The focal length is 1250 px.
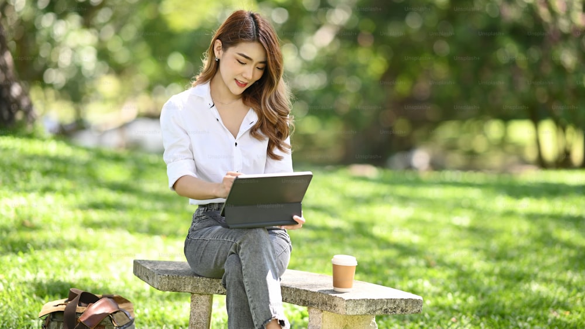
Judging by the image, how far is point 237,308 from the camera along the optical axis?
19.0 feet

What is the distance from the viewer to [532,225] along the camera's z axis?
15.1 m

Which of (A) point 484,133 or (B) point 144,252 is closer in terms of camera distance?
(B) point 144,252

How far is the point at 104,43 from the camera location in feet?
138

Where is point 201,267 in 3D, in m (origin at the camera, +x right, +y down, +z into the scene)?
(-0.45, 0.51, 6.19)

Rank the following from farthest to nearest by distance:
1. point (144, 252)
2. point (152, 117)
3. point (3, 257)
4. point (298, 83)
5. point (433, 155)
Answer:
point (152, 117) → point (433, 155) → point (298, 83) → point (144, 252) → point (3, 257)

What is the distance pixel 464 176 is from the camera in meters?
24.0

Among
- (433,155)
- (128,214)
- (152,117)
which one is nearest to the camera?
(128,214)

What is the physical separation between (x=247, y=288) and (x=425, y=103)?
1291 inches

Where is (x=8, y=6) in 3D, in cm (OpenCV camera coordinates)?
(-545, -304, 2403)

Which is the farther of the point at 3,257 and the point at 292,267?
the point at 292,267

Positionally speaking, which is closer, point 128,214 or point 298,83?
point 128,214

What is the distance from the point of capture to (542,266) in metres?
11.8

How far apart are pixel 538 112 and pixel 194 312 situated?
26.0 m

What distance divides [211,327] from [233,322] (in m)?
1.97

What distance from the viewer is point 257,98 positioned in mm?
7161

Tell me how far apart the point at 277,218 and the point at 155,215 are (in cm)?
748

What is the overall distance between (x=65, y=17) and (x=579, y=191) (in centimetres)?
1549

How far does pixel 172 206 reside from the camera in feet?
47.9

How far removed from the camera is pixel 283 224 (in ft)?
20.7

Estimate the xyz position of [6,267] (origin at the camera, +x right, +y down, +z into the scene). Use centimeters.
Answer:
(-200, 72, 874)

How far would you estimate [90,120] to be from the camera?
59.4 metres

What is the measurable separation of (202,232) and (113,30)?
35219 mm
